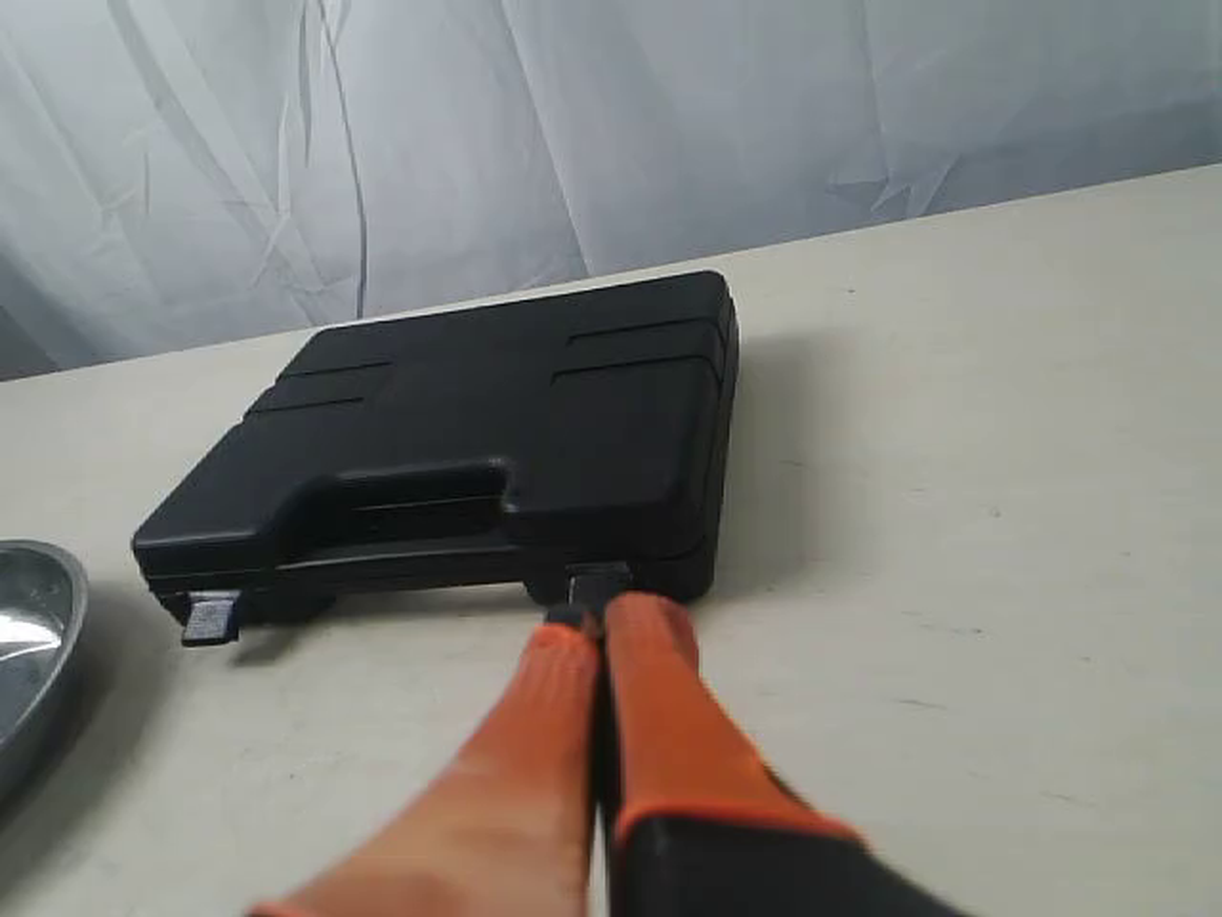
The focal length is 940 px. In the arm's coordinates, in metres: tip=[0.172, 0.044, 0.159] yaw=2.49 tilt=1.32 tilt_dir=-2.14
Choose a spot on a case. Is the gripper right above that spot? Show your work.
Case: pixel (497, 430)
Going straight down, the gripper lands: below the image
Error right in the image: about -0.092 m
Error up in the image: about 0.279 m
Image right, in the arm's axes = (cos(yaw), sin(yaw)) = (cos(2.49), sin(2.49)) = (-0.795, 0.606)
Image up, in the arm's axes = (-sin(yaw), cos(yaw)) = (-0.606, -0.795)
Move = error right * image right + error up * image up = -0.092 * (-0.795, 0.606) + 0.279 * (-0.606, -0.795) = (-0.096, -0.278) m
Goal = tip + move = (0.172, 0.044) + (-0.096, -0.278) = (0.076, -0.234) m
Distance to move = sqrt((-0.096)^2 + (-0.278)^2) = 0.294 m
Lined up (within 0.02 m)? 0.294 >= 0.02, so no
